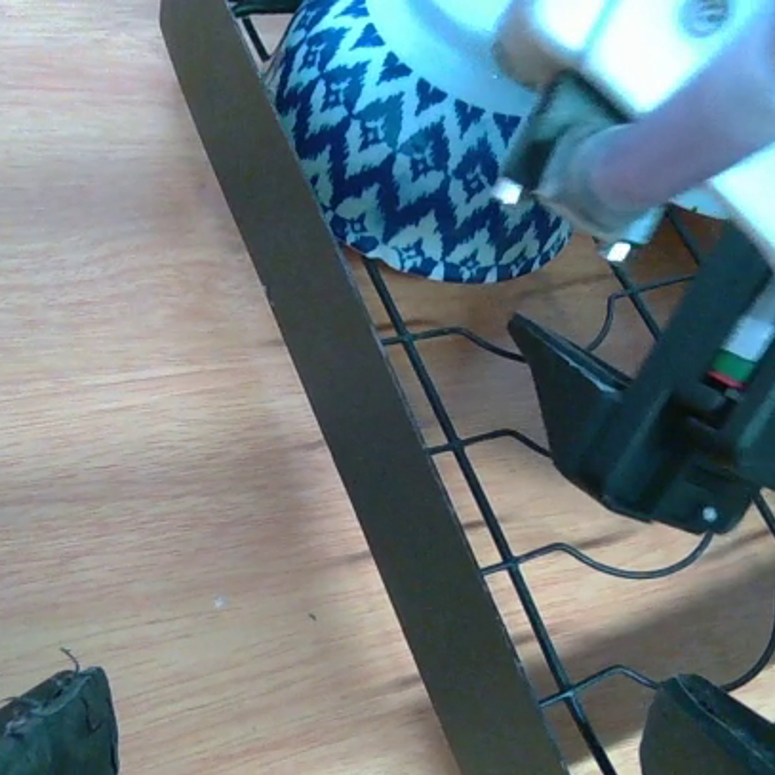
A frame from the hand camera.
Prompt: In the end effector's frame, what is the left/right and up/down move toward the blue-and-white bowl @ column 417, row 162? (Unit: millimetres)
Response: right 9 millimetres / up 55 millimetres

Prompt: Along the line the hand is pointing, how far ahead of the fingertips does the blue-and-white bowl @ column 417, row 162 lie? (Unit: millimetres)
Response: 145 millimetres

